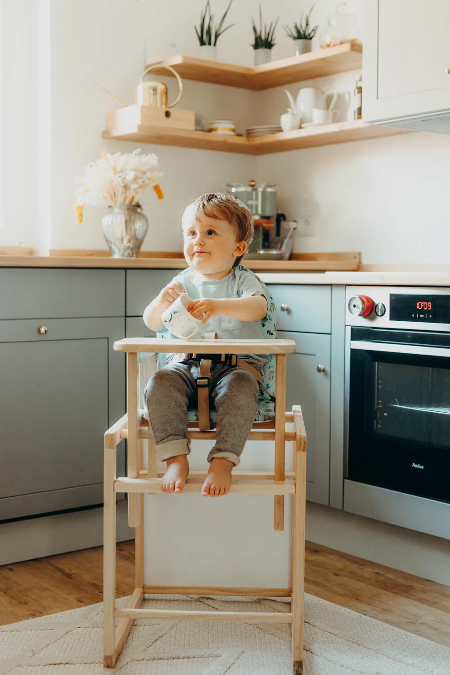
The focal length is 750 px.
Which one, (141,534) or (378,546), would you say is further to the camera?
(378,546)

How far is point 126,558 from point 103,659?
704 millimetres

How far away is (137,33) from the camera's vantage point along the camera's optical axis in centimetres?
309

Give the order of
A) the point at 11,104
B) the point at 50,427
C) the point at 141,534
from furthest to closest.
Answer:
1. the point at 11,104
2. the point at 50,427
3. the point at 141,534

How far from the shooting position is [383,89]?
2.46 metres

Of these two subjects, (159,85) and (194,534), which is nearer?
(194,534)

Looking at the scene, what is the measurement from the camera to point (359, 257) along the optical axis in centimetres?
307

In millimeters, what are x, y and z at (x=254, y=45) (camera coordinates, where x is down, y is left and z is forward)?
(-1261, -127, 3256)

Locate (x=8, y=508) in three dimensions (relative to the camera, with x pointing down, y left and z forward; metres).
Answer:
(0.52, 0.66, 2.32)

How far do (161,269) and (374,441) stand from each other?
919 millimetres

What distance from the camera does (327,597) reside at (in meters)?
2.11

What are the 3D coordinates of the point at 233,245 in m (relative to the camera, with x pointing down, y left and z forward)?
(-0.22, -0.02, 1.81)

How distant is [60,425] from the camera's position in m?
2.41

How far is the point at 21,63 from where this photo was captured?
2.89 metres

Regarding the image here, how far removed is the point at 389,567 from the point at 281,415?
38.6 inches

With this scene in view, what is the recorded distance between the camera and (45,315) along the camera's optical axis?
2.36 metres

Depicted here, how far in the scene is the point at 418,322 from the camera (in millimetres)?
2170

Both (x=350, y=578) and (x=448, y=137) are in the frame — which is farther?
(x=448, y=137)

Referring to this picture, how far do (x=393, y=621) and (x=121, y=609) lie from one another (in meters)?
0.74

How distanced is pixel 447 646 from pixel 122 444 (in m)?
1.19

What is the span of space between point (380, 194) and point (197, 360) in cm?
150

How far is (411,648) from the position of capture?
5.97 ft

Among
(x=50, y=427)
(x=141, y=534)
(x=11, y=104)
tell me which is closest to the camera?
(x=141, y=534)
